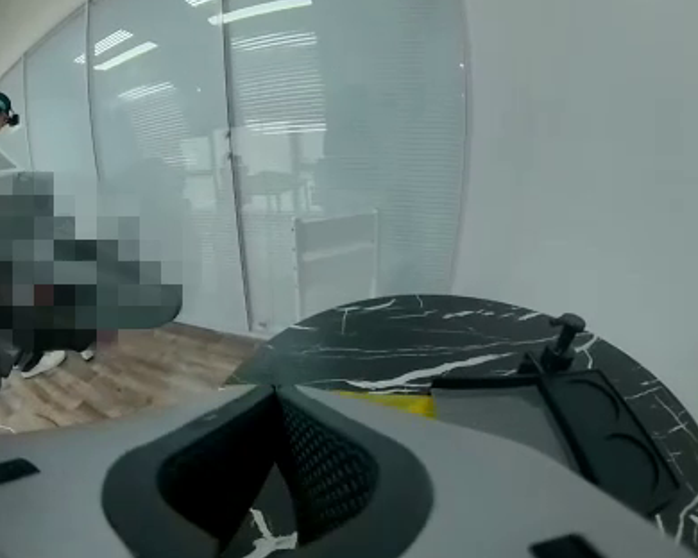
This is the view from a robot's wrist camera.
Q1. Point (204, 131) to point (378, 79), how far?
Options: 0.418 meters | 0.891 meters
A1. 0.891 meters

Q2. What's the distance from my viewpoint to point (407, 129)?
Options: 0.661 meters | 1.092 meters | 1.805 meters
A2. 1.092 meters

Q3. Which of point (453, 321) and point (450, 258) is the camera farther from?
Options: point (453, 321) | point (450, 258)
A3. point (450, 258)

Q4. What's the camera's distance to point (204, 131)?
Options: 0.249 meters | 1.130 meters | 0.530 meters
A4. 1.130 meters

